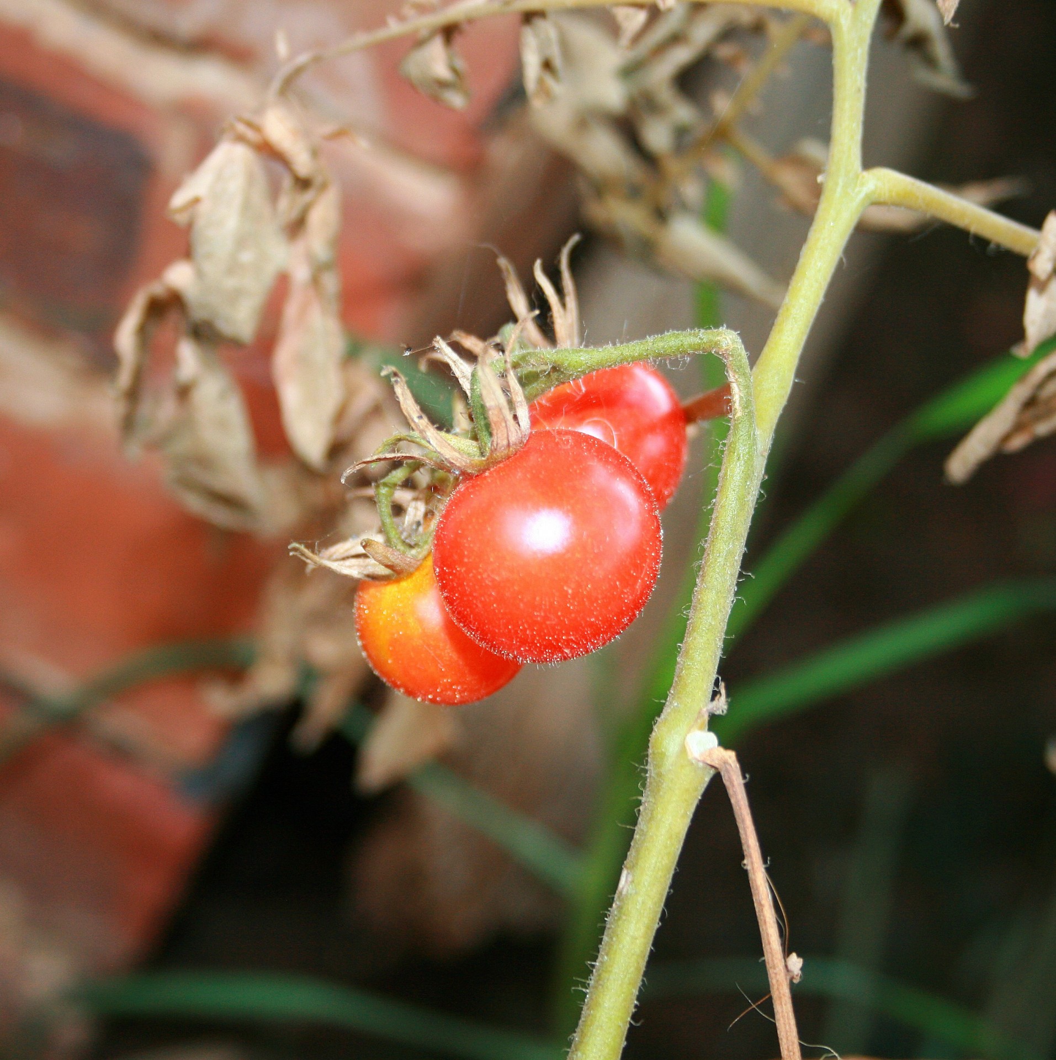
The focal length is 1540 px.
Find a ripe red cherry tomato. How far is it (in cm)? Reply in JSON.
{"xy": [549, 549], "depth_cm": 15.8}
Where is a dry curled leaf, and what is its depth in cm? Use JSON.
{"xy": [309, 365], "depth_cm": 20.6}
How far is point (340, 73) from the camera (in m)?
0.26
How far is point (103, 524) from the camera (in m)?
0.30
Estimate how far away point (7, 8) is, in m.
0.26
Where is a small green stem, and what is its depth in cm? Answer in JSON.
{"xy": [626, 353], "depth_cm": 15.5}
